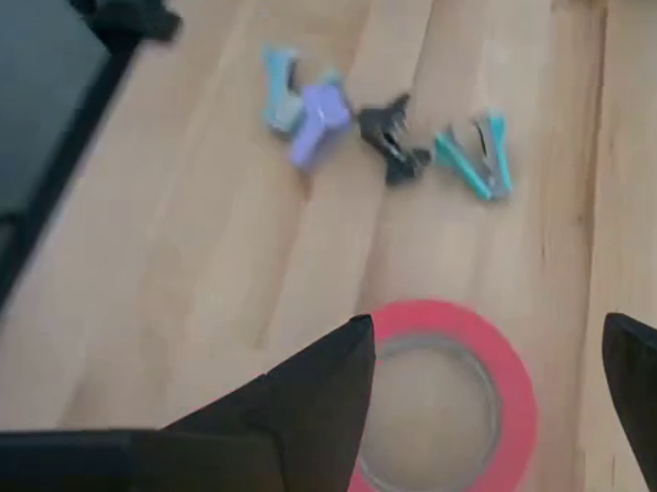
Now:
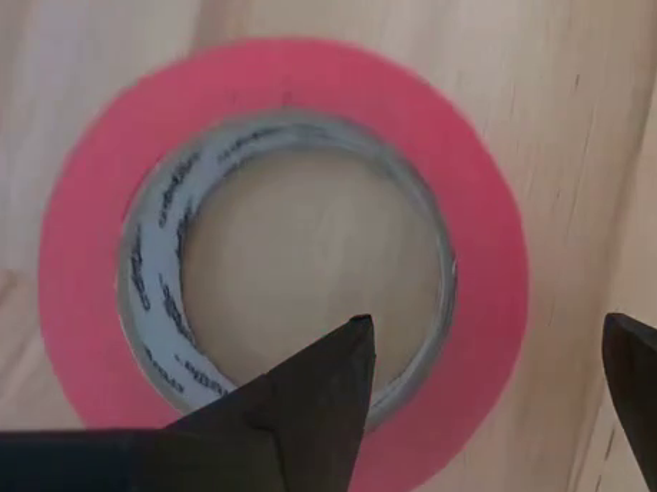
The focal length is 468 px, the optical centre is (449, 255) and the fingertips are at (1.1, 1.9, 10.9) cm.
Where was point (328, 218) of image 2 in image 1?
[427, 383]
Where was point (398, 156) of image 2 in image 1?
[467, 349]
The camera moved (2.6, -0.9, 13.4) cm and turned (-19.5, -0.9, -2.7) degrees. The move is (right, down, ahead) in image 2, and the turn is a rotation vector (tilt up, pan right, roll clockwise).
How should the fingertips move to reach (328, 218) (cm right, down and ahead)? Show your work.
Same point in image 1: (427, 383)
Lens distortion: small
Corrected for the turn = (427, 383) rotated by (19.5, 0.9, 2.7) degrees = (433, 220)
Disparity in x = 433 - 328 = 105 px
Pixels from centre = 433 - 449 = -16 px
Depth = (focal length * move right - pixels from centre * move ahead) / disparity = (468 * 2.6 - (-16) * 13.4) / 105 = (1216.8 - (-214.4)) / 105 = 1431.2 / 105 = 13.6 cm
Right of the camera = (x - centre x) * depth / focal length = (328 - 449) * 13.6 / 468 = -3.5 cm
Down from the camera = (y - centre y) * depth / focal length = (218 - 255) * 13.6 / 468 = -1.1 cm
From the fingertips = (right, down, depth) - fingertips = (-3.5, -1.1, 13.6) - (1.1, 1.9, 10.9) = (-4.6, -3.0, 2.7) cm
Is that point where the fingertips would close? no
